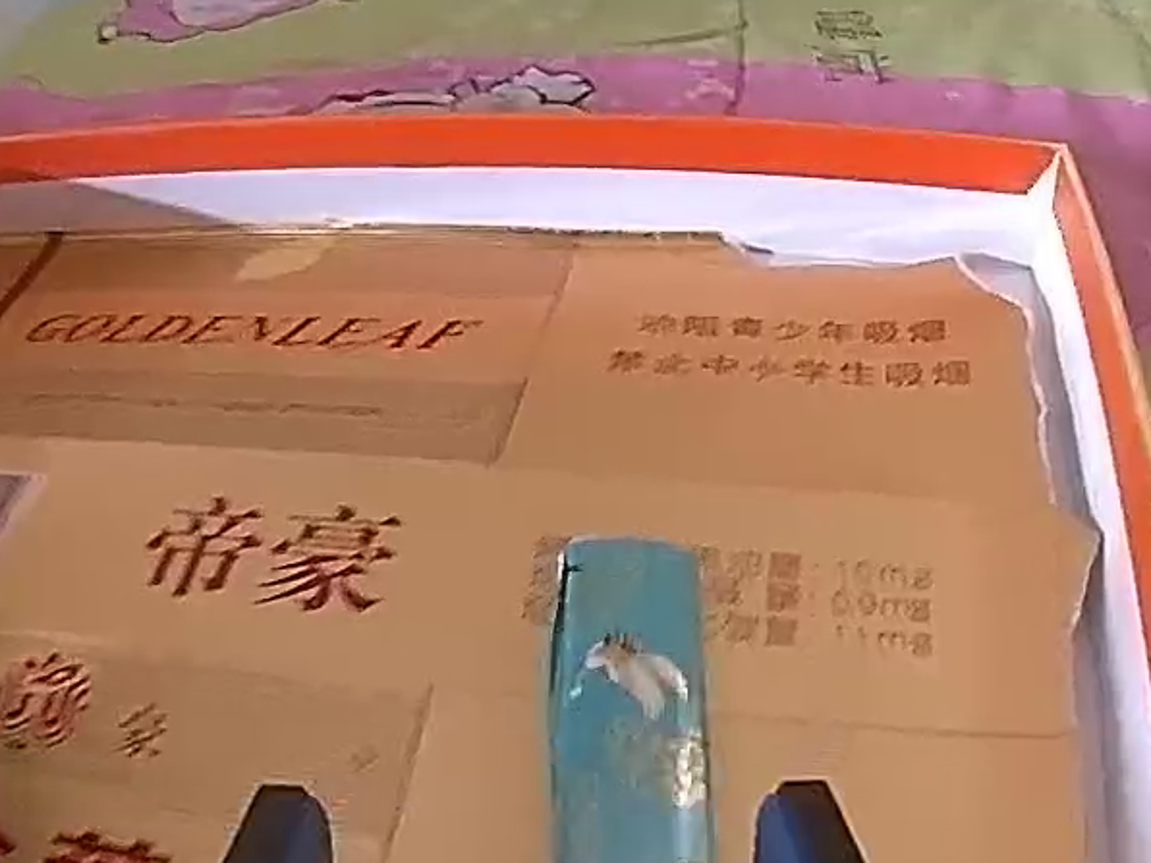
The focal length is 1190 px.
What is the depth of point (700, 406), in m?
0.232
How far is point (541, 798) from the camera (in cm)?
17.5
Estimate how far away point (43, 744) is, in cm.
18.8
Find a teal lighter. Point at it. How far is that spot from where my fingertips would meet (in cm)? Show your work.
Where the fingertips would meet: pixel (564, 833), depth ≈ 12.9 cm
Teal lighter: pixel (634, 775), depth ≈ 16.3 cm
Ahead = object depth - fingertip depth = 16.3 - 12.9 = 3.4 cm
Right of the fingertips ≈ 1.0 cm
Down from the fingertips ≈ 0.1 cm
Straight-line distance = √(ahead² + right² + down²) = √(3.4² + 1.0² + 0.1²) = 3.5 cm
